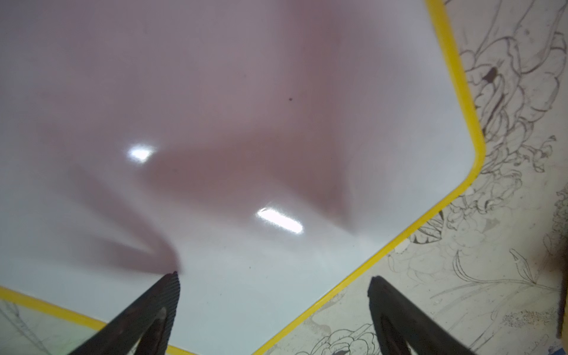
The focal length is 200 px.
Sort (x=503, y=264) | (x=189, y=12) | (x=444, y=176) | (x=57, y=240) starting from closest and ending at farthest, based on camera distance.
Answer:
1. (x=189, y=12)
2. (x=57, y=240)
3. (x=444, y=176)
4. (x=503, y=264)

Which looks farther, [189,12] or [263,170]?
[263,170]

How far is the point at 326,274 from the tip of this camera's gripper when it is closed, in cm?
4.9

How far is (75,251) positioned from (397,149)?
162mm

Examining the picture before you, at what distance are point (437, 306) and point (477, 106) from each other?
6.28 inches

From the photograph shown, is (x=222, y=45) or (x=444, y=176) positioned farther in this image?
(x=444, y=176)

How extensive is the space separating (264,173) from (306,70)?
44 mm

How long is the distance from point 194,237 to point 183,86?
6.5 centimetres

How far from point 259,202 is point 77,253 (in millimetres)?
87

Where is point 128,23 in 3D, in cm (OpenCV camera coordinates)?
(-4.7, -4.6, 6.5)

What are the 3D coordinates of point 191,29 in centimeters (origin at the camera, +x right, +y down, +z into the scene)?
(-2.8, -4.7, 6.8)

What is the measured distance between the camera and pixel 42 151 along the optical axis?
7.3 cm

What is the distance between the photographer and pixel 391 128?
98 mm

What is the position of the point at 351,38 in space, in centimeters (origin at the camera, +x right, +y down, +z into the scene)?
(3.1, -5.0, 7.9)

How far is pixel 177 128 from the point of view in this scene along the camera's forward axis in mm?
79

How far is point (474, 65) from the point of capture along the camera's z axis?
0.094 meters

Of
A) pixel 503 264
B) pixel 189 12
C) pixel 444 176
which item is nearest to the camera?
pixel 189 12

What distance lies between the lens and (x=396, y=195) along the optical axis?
0.115m

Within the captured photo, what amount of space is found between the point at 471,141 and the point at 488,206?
0.058m

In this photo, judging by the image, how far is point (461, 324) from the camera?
19.4 cm

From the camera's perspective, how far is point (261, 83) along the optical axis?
0.079m

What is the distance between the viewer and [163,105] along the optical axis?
0.075 m

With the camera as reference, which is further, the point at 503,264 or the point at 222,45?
the point at 503,264

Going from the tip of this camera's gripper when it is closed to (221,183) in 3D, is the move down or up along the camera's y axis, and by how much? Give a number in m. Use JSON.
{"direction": "up", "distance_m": 0.046}

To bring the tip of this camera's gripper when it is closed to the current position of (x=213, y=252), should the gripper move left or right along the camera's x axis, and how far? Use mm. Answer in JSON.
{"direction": "left", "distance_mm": 32}

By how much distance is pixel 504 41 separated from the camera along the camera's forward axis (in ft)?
0.303

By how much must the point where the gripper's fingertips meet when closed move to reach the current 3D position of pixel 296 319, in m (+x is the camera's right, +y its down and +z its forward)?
(0.015, 0.046, 0.045)
